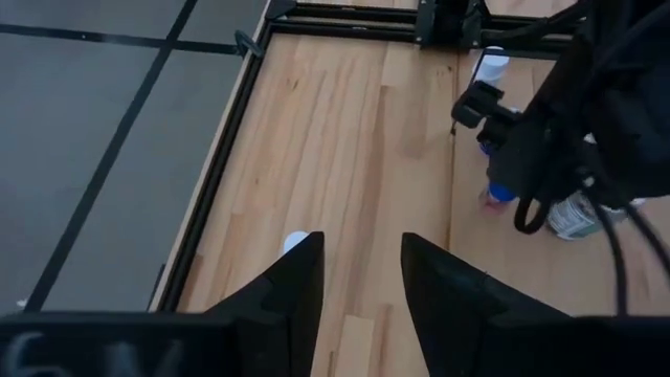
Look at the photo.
> The surface at (403, 94) and the surface at (135, 90): which one is nearer to the camera? Answer in a sentence.
Comparing the surface at (403, 94) with the surface at (135, 90), the nearer to the camera is the surface at (403, 94).
> Going by depth from the camera, is the surface at (156, 171) the nearer one relative to the surface at (270, 278)? Reply YES or NO.
NO.
> I'd like the distance from the camera to the surface at (160, 119). (in m) Answer in a sentence.
The surface at (160, 119) appears at a camera distance of 1.78 m.
